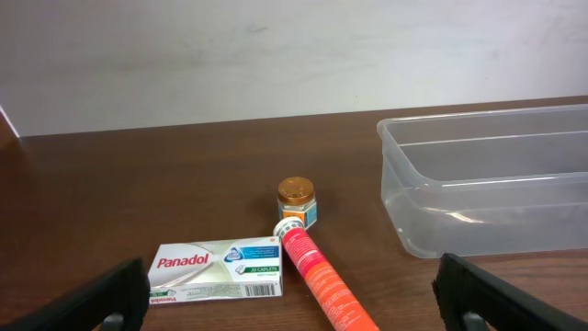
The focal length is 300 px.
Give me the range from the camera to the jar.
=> The distance between the lens and the jar is 0.317 metres.
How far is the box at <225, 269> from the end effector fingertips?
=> The distance separating the box at <225, 269> from the fingertips is 0.190 metres.
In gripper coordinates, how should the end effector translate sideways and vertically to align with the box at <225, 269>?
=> The sideways and vertical offset from the gripper's axis to the box at <225, 269> is 0.060 metres left and 0.127 metres down.
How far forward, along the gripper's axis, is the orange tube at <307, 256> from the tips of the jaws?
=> Ignoring sideways offset, the orange tube is ahead of the fingertips along the gripper's axis by 0.137 metres.
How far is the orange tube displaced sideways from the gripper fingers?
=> Centering the tool tip on the orange tube calls for a sideways translation of 0.013 metres right.
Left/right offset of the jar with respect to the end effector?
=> For the fingers to line up with the jar, the hand should shift 0.004 metres right.
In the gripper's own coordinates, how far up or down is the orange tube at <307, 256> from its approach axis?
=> The up/down move of the end effector in its own frame that lines it up with the orange tube at <307, 256> is 0.120 metres down.
